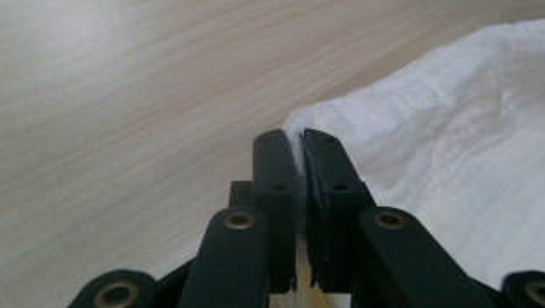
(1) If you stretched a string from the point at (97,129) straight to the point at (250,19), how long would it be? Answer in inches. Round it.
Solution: It's about 5 in.
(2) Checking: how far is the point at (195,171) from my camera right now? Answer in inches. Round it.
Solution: Looks like 6 in.
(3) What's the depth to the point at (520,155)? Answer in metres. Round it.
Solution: Depth: 0.20 m.
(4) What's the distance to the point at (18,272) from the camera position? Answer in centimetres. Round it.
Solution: Roughly 12 cm from the viewpoint.
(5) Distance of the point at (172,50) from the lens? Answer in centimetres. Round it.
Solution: 19 cm or so.
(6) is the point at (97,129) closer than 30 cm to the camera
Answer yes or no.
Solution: Yes.
